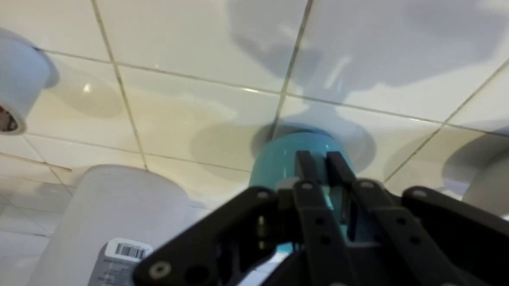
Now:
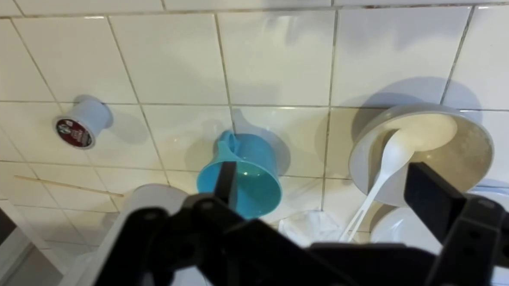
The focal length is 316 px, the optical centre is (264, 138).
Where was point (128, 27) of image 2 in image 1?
out of view
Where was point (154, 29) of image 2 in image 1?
out of view
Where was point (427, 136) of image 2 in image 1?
out of view
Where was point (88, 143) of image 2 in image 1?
[12, 128]
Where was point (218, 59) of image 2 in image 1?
[296, 17]
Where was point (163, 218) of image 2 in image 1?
on the gripper
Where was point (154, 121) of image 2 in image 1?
[137, 92]
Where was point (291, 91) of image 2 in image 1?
[400, 93]
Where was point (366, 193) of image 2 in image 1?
hidden
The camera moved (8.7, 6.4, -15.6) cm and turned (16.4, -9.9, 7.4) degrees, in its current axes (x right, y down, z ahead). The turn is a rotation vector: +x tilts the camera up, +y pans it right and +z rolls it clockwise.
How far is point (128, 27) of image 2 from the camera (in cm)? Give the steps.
Match in image 1: out of view, so can't triangulate
Depth by eye ~ 31.6 cm
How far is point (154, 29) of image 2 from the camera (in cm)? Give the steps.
Match in image 1: out of view, so can't triangulate
Depth by eye ~ 31.5 cm
